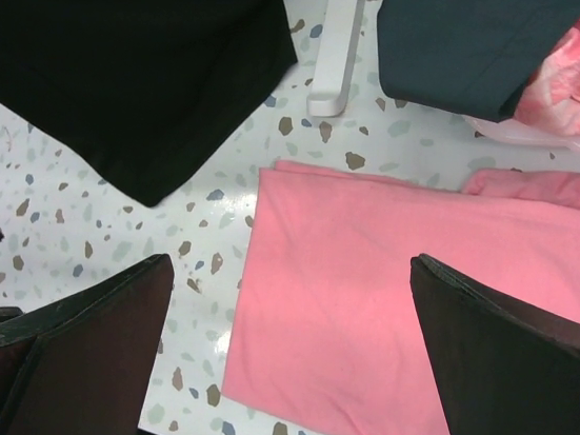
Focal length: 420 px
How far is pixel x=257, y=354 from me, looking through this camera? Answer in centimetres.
36.1 centimetres
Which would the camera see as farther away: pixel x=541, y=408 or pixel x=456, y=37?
pixel x=456, y=37
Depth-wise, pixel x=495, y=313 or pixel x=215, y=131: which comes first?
pixel x=495, y=313
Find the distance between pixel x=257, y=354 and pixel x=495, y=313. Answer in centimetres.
29.8 centimetres
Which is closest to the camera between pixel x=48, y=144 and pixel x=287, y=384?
pixel x=287, y=384
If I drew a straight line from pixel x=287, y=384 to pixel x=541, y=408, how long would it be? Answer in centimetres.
30.1 centimetres
